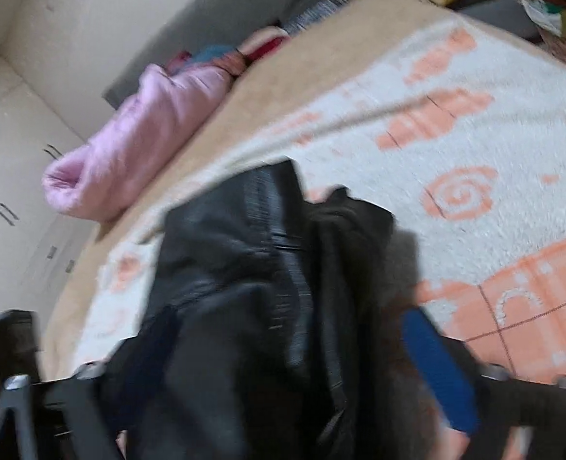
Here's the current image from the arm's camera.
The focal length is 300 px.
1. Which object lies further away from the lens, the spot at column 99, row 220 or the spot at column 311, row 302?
spot at column 99, row 220
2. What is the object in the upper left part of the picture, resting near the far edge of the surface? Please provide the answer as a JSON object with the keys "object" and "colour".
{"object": "bundled fabric", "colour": "pink"}
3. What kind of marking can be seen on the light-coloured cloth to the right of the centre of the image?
The cloth bears an orange spiral motif.
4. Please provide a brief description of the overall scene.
A black fabric item with visible seams stands bunched up in the foreground, with blurred dark gripper parts on either side. Beneath and behind it lies a white cloth with an orange pattern, spread over a tan surface. A pink bundle of fabric and some other colourful items rest towards the far edge, against a grey background.
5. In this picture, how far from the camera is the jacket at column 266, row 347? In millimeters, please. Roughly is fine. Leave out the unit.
155
